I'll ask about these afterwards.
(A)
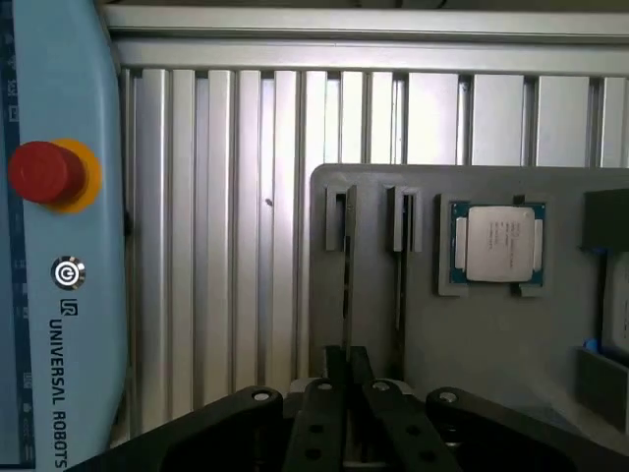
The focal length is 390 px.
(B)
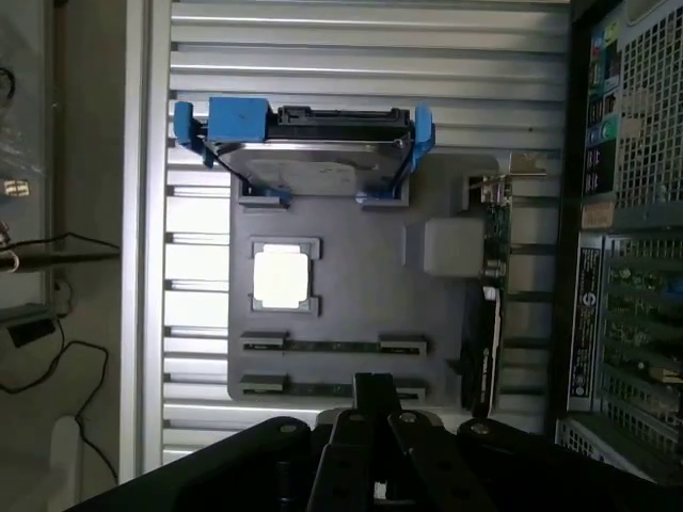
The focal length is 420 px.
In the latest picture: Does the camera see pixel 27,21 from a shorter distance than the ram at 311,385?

Nope

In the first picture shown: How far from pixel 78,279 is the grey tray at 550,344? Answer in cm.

About 26.7 centimetres, straight-line.

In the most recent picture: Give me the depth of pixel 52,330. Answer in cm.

About 122.7 centimetres.

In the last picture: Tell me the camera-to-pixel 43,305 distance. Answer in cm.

110.9 centimetres or so.

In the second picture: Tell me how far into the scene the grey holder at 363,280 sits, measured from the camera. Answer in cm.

The grey holder at 363,280 sits about 34.1 centimetres away.

